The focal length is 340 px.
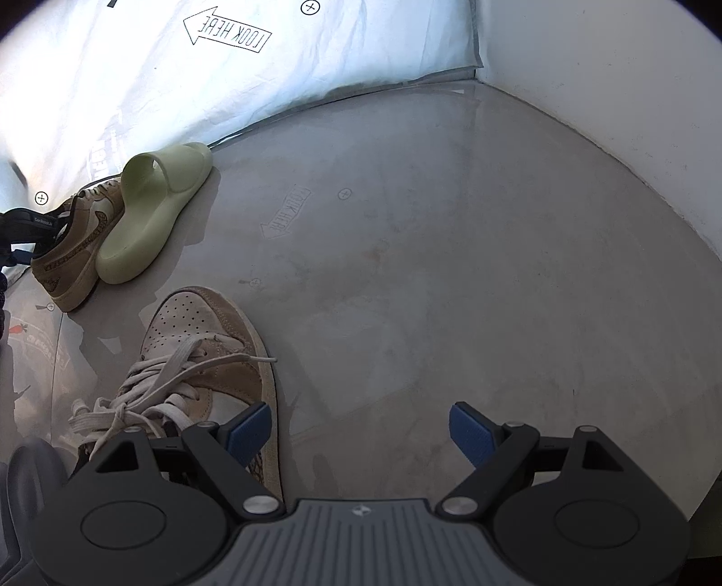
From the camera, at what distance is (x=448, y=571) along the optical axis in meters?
0.04

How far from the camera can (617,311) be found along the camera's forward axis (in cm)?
22.6

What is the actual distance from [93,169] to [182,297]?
0.44m

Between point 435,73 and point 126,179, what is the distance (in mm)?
581

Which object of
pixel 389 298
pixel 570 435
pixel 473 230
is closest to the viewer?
pixel 570 435

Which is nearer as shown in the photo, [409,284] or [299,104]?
[409,284]

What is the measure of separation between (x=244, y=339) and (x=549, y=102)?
60.3cm

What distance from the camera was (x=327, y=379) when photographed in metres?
0.23

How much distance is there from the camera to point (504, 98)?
1.567ft

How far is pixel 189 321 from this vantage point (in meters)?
0.21

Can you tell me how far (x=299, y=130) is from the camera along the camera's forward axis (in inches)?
17.60

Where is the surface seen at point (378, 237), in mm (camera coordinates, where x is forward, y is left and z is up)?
(295, -16, 80)

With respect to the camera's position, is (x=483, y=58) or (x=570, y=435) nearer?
(x=570, y=435)

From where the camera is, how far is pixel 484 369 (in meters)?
0.22

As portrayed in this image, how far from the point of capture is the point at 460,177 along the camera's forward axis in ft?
1.11

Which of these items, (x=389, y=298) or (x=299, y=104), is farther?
(x=299, y=104)

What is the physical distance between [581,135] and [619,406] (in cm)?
45.7

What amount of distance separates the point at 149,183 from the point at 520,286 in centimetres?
44.4

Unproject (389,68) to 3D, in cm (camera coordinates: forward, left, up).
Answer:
(48.6, -5.4, 47.4)

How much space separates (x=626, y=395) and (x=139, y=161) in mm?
570

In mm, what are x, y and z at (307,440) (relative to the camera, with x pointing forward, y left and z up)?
(205, 34, -72)

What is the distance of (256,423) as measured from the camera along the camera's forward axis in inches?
4.43

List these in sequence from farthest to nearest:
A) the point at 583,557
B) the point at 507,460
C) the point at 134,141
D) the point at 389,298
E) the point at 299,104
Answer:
1. the point at 299,104
2. the point at 134,141
3. the point at 389,298
4. the point at 507,460
5. the point at 583,557
